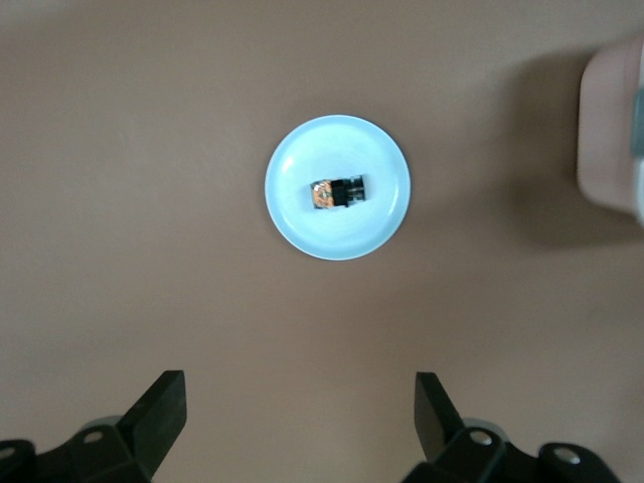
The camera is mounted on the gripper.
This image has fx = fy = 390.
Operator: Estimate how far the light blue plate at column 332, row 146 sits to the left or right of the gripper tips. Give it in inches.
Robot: Right: 0.8 in
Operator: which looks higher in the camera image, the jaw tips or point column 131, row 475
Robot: The jaw tips
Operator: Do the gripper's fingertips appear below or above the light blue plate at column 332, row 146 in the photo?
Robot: Below
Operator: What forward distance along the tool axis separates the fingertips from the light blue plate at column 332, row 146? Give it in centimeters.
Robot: 35.2 cm
